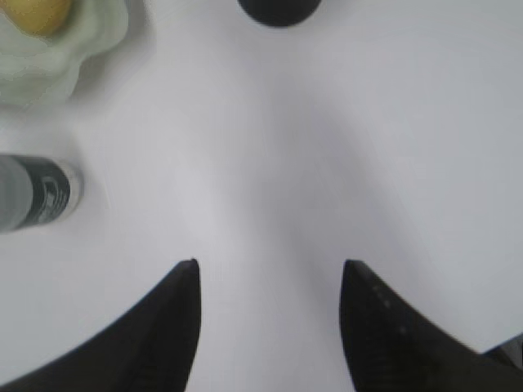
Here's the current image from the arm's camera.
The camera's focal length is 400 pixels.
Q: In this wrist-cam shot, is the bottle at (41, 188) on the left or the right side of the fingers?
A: Pretty sure it's left.
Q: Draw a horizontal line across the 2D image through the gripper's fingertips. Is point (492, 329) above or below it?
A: Point (492, 329) appears below the gripper's fingertips in the 2D image.
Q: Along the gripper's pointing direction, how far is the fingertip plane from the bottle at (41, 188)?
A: Approx. 6.1 in.
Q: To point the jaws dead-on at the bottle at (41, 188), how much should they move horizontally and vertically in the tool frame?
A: Shift 6.0 in to the left and 1.2 in down.
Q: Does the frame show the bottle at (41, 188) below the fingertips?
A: No.
